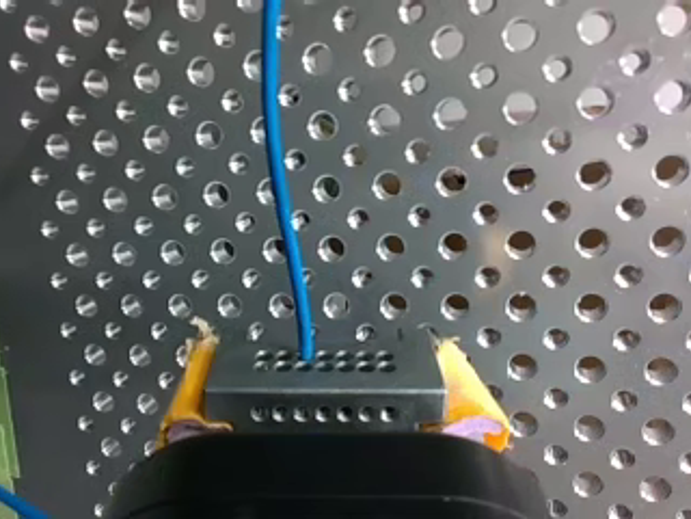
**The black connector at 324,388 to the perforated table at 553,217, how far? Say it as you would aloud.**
Eleven centimetres.

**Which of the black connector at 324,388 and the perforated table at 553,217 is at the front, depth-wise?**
The black connector.

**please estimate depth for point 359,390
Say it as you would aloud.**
Eleven centimetres.

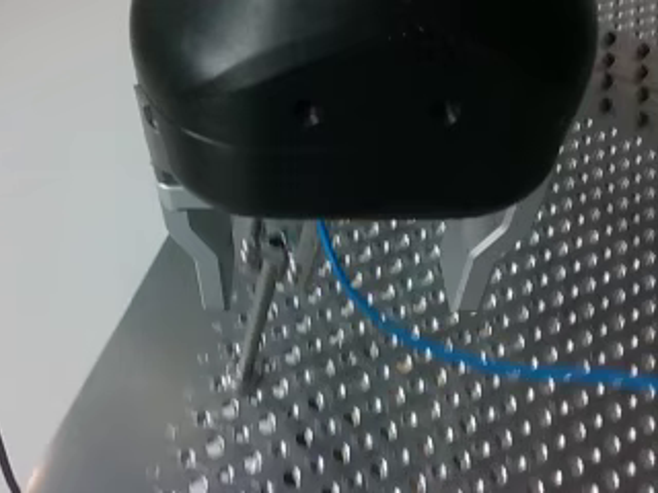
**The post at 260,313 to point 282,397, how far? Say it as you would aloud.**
Eight centimetres.

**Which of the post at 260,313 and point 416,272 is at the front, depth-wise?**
The post at 260,313.

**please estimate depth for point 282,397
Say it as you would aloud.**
Thirty-two centimetres.

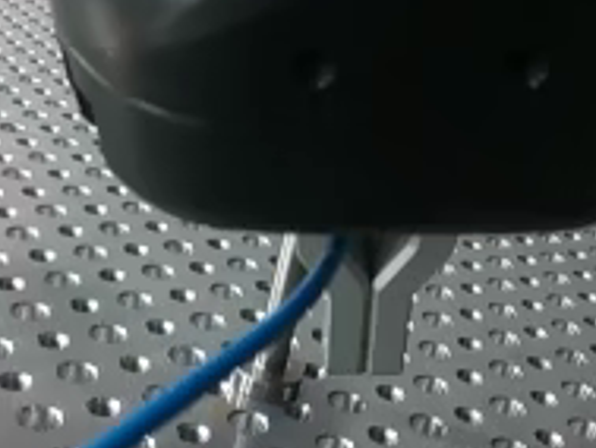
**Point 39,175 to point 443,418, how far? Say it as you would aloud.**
Sixteen centimetres.

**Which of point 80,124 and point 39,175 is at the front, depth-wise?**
Point 39,175.

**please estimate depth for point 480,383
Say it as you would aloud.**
Twenty-five centimetres.

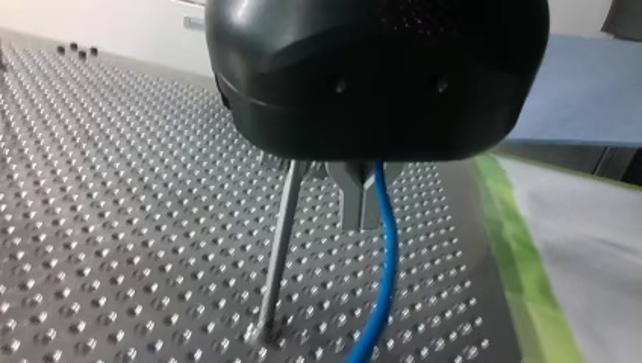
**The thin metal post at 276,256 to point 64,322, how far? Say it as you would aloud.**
Eleven centimetres.

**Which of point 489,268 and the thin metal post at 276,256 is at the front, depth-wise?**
The thin metal post at 276,256.

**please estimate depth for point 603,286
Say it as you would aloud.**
Thirty-nine centimetres.

